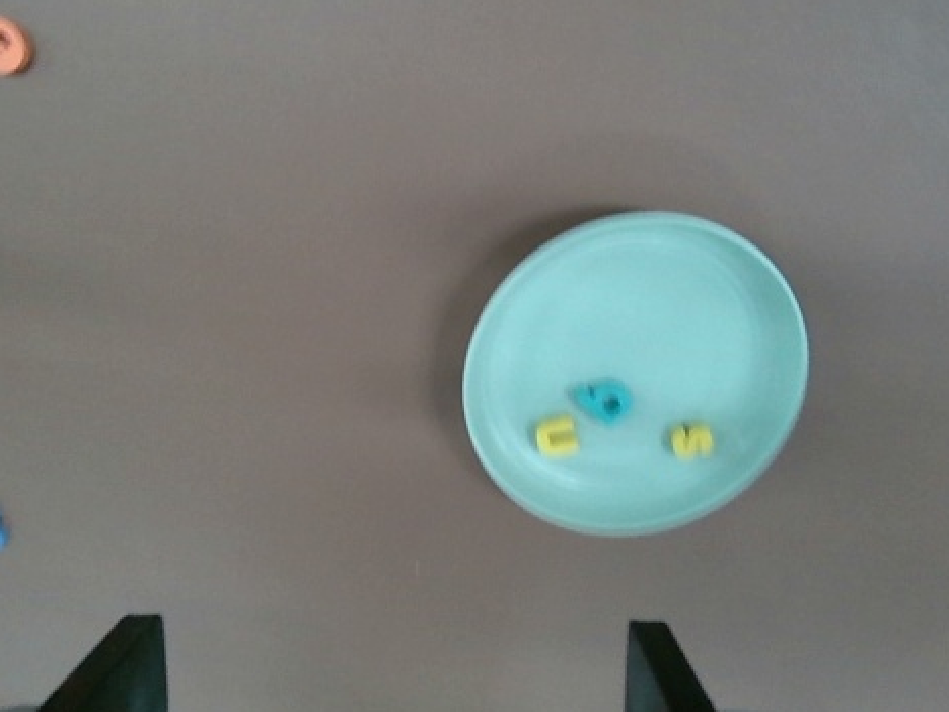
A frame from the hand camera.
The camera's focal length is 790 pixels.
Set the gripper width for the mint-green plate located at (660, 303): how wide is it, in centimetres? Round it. 20
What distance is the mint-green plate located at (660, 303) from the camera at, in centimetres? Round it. 45
